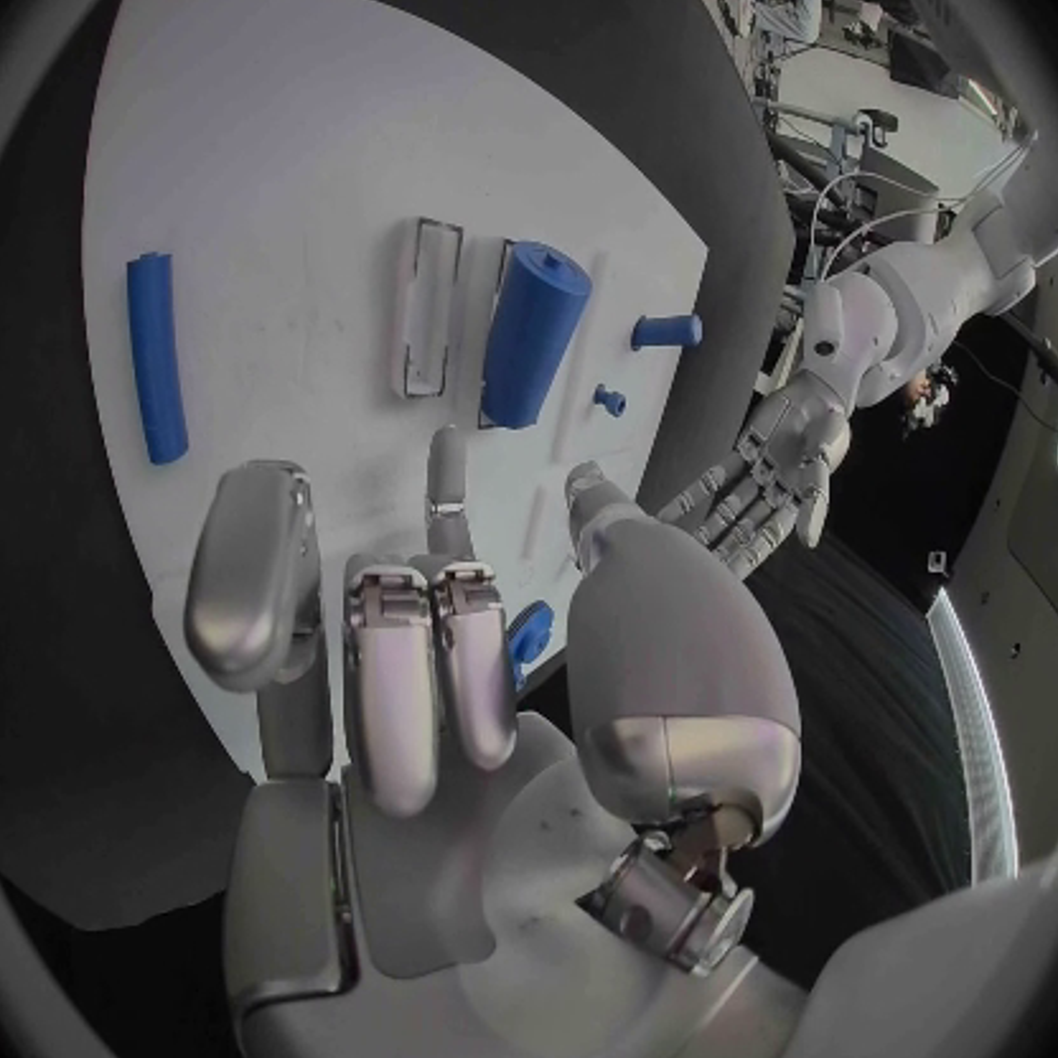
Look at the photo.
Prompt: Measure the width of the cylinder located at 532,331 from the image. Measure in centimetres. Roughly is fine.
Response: Probably around 3 centimetres.

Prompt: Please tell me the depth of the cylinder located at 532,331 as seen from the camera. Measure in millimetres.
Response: 123 millimetres, roughly.

